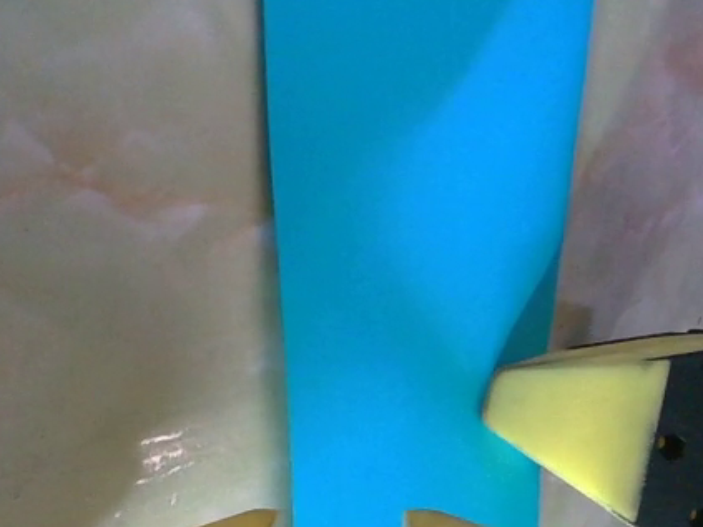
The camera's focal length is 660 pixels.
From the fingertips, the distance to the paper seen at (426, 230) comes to 6.3 centimetres.
